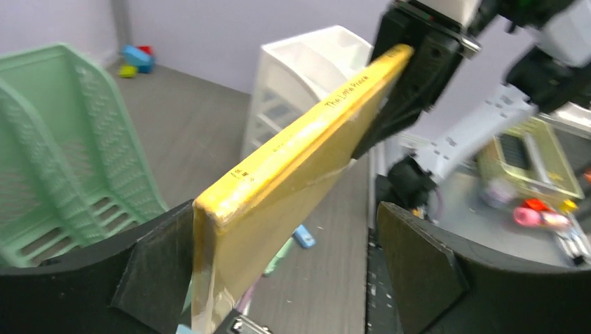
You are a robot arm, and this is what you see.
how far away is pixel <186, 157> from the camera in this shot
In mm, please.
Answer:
631 mm
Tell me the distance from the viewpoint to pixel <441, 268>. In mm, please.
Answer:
85 mm
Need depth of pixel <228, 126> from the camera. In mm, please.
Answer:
728 mm
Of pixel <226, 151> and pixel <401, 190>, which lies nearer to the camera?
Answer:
pixel <401, 190>
